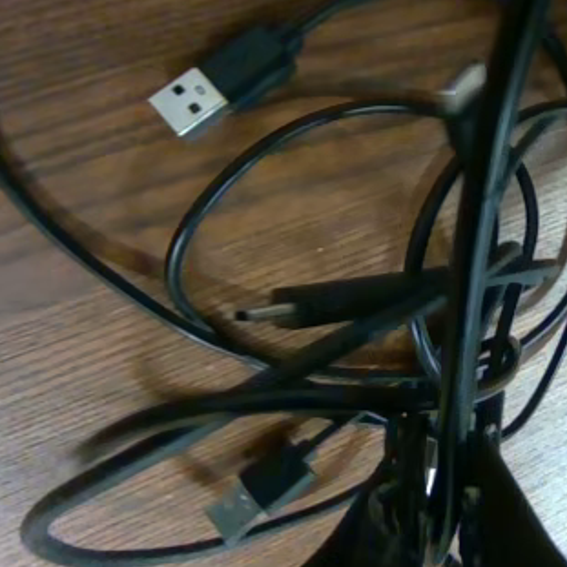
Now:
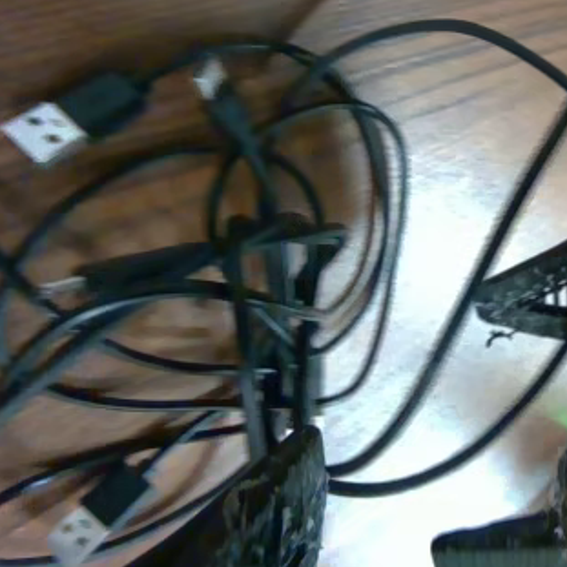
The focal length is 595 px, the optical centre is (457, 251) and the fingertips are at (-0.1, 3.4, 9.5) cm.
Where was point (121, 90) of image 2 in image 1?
[267, 46]
